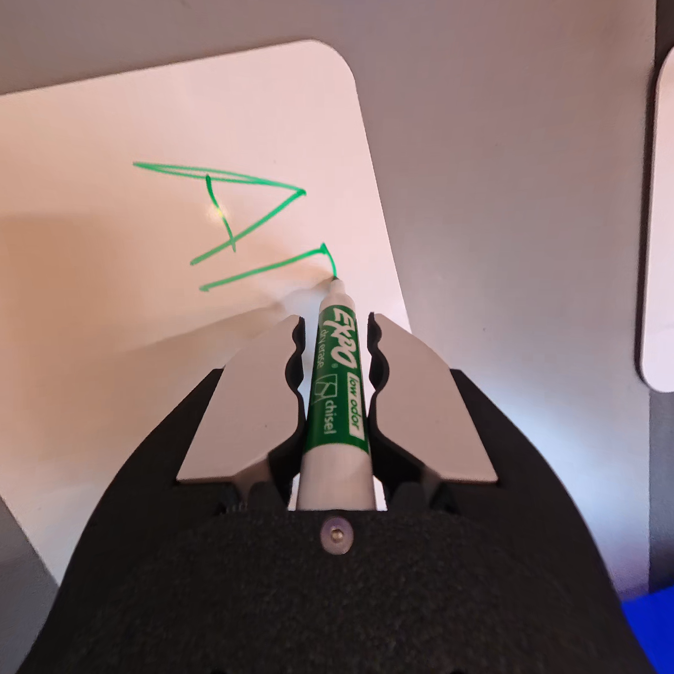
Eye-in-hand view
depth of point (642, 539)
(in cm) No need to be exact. 24
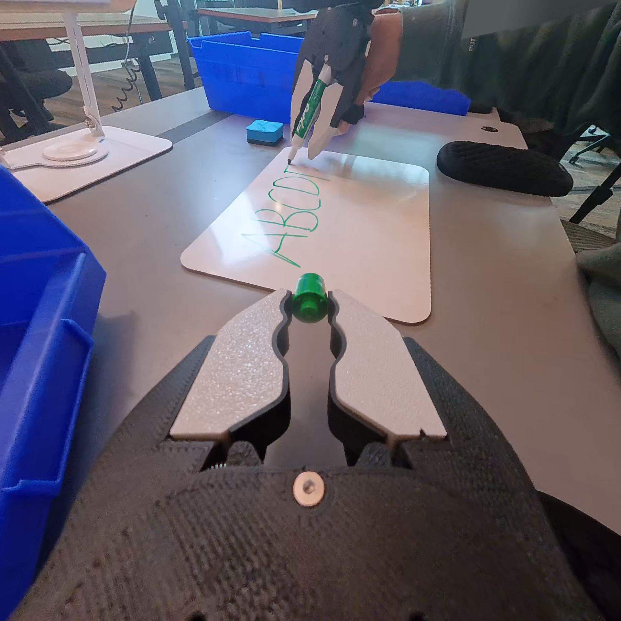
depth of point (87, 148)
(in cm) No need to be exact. 36
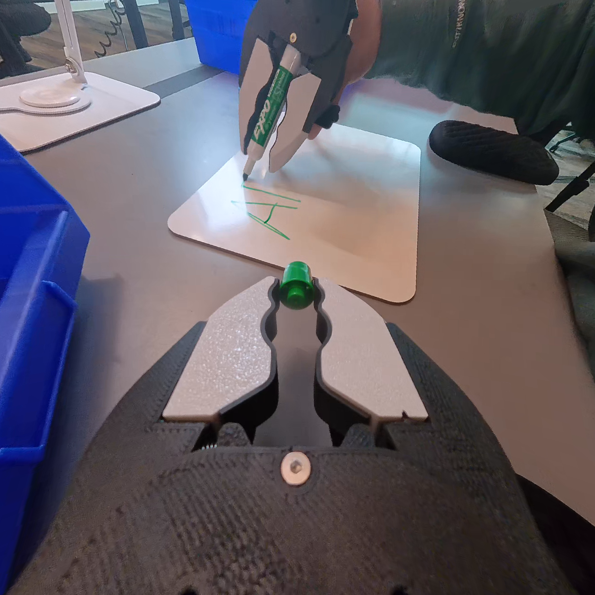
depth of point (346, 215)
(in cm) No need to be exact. 26
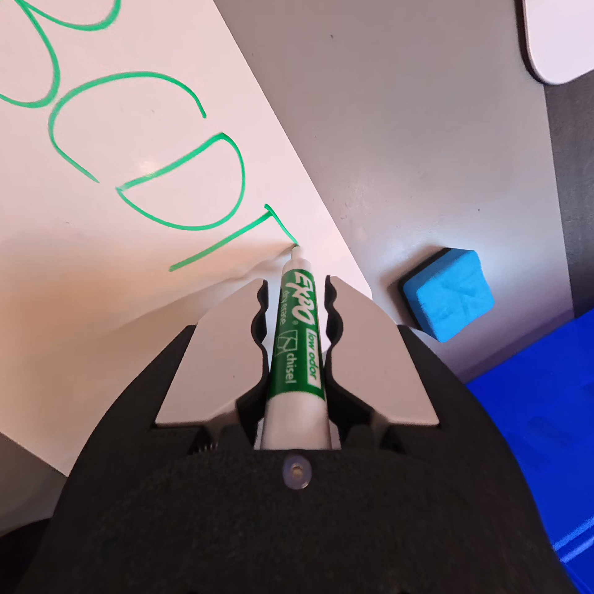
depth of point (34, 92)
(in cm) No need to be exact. 11
